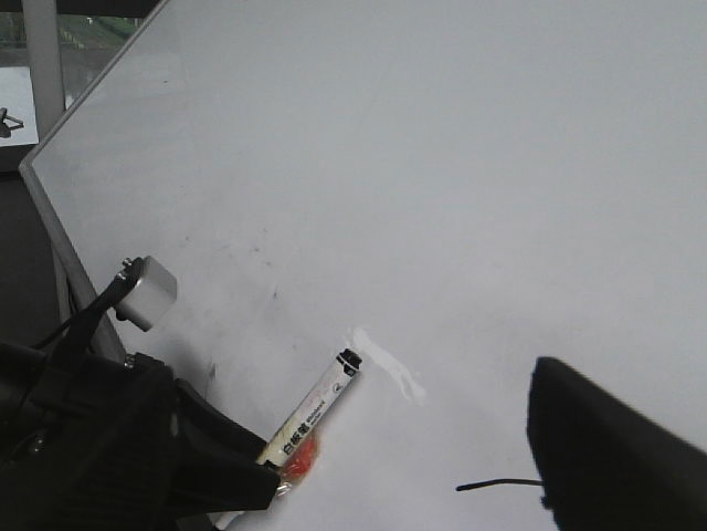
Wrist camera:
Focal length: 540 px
1. what is distance of the spot at (175, 459) to the camera
Answer in inches.
4.3
2. How much further from the lens than the spot at (461, 500) is the spot at (327, 349) in inches?
3.3
3. Out of the spot at (217, 122) and the spot at (403, 209), which one is the farther away?
spot at (217, 122)
4. Could you work out the distance between the spot at (175, 459) and the spot at (217, 122) in inches?
19.4
